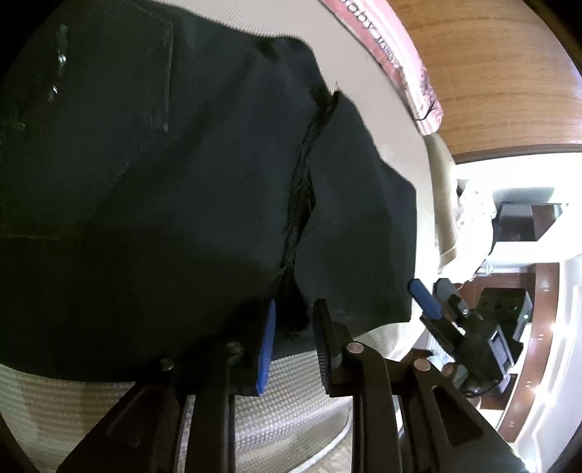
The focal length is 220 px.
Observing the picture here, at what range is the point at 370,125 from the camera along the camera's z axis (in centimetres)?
27.9

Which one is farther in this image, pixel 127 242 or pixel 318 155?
pixel 318 155

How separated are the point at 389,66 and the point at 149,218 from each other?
516 mm

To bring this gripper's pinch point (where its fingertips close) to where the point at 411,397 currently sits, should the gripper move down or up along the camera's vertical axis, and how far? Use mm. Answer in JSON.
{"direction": "down", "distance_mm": 18}

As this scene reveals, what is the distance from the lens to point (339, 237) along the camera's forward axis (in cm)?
17.3

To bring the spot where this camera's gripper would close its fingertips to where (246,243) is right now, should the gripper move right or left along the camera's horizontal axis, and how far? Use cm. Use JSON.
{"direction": "left", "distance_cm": 2.4}

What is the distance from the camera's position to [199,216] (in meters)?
0.100

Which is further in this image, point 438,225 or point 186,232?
point 438,225

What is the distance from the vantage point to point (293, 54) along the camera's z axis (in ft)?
0.432

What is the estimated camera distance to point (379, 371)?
63 mm

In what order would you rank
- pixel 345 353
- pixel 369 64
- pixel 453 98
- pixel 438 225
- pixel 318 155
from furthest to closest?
1. pixel 438 225
2. pixel 453 98
3. pixel 369 64
4. pixel 318 155
5. pixel 345 353

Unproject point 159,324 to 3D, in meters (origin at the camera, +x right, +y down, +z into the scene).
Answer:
(-0.059, 0.035, 0.083)

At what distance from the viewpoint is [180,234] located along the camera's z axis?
94mm

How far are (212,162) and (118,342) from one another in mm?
97

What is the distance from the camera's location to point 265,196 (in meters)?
0.127

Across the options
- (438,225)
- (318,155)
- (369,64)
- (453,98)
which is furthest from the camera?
(438,225)

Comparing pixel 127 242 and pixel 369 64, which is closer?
pixel 127 242

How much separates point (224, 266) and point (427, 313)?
222 mm

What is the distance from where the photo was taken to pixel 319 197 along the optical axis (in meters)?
0.156

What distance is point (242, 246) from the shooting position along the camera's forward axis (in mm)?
116

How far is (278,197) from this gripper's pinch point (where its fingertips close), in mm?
64

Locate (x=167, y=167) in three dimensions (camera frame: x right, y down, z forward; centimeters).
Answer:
(-5.7, -3.6, 8.7)

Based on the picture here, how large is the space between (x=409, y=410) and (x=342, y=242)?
13.7cm

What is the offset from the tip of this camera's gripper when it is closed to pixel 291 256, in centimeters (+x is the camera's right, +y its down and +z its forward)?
(0.0, -2.8, 1.0)

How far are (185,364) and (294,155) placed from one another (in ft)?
0.444

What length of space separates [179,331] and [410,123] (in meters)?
0.638

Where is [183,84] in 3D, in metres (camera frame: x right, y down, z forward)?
(-0.058, -0.085, 0.085)
